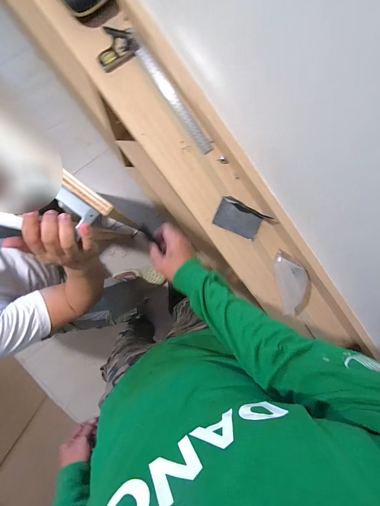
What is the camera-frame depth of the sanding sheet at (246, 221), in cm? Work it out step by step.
Edges: (223, 197), (273, 222)
Actual span across the line of sight ~ 13.1 cm
Apparent span = sqrt((273 - 223)**2 + (222 - 197)**2) = 56 px
Focal length ~ 260 px
Distance from the camera = focal length * actual span / apparent span = 260 * 13.1 / 56 = 60.8 cm
